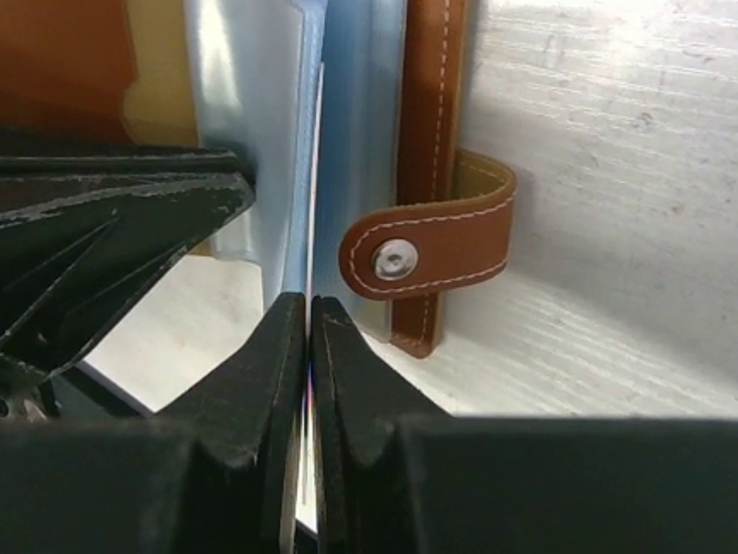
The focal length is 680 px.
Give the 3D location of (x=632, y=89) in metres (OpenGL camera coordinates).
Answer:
(0.048, 0.034, -0.123)

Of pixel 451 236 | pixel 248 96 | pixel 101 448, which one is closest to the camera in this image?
pixel 101 448

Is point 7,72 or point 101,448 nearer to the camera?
point 101,448

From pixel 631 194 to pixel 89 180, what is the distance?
0.126m

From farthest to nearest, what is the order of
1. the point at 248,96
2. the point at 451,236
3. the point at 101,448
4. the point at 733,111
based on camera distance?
the point at 248,96, the point at 451,236, the point at 733,111, the point at 101,448

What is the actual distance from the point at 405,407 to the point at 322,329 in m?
0.038

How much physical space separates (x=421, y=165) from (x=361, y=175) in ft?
0.051

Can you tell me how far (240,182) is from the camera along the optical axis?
0.184m

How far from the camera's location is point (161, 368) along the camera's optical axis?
312 millimetres

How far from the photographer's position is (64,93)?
0.189 m

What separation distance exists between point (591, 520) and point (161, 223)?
162 mm

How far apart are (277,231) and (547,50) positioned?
0.300 feet

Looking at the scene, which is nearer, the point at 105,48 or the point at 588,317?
the point at 588,317

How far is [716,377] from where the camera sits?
0.141 metres

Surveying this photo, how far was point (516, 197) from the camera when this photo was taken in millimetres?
149

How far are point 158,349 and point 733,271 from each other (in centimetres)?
24.2

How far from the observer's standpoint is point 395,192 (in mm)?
164

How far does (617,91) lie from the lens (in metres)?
0.125

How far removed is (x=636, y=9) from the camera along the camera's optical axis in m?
0.116

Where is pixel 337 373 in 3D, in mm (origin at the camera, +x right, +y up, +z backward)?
(-5, -14, -98)

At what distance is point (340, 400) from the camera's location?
3.46 inches

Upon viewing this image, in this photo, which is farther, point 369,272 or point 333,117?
point 333,117

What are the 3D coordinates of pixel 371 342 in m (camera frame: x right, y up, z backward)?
(0.000, -0.019, -0.200)
